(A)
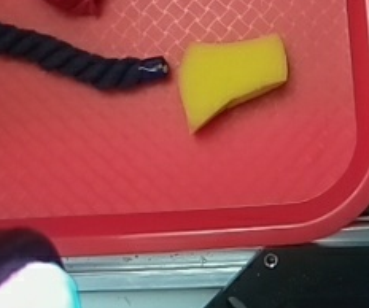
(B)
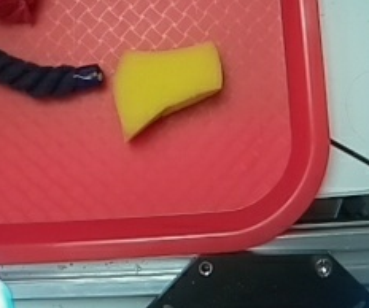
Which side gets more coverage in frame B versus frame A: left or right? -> Right.
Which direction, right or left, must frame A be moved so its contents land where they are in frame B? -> Left.
